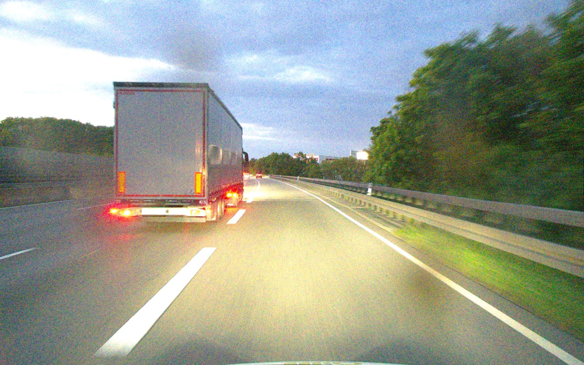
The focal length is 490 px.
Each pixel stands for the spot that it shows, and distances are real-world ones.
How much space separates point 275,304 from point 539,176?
11151 mm

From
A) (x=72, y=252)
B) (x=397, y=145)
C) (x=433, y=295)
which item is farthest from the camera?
(x=397, y=145)

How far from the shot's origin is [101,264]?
8689 mm

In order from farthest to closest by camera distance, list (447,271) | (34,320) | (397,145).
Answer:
(397,145)
(447,271)
(34,320)

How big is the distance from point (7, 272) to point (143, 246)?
3.26 metres

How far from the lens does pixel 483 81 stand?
21.6 meters

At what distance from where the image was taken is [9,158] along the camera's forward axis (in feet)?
219

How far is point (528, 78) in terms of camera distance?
72.2 feet

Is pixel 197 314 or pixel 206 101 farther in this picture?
pixel 206 101

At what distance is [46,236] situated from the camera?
41.2 ft

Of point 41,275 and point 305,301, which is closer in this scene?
point 305,301

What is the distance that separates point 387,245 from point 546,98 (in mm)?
9696

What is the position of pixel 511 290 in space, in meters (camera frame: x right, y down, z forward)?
(2.95, 1.46, 6.74)

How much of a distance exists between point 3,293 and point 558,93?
57.3ft

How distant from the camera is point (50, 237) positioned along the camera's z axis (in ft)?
40.1

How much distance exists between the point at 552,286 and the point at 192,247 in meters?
7.93

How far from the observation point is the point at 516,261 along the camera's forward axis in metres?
8.18

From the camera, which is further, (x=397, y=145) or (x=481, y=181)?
(x=397, y=145)

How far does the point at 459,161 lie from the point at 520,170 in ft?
17.3

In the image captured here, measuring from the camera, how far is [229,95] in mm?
12182

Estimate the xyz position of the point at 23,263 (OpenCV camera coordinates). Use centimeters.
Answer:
(-483, 142, 868)

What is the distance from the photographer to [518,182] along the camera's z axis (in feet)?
48.4

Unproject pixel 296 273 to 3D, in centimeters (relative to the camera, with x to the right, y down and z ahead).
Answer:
(0, 145, 796)
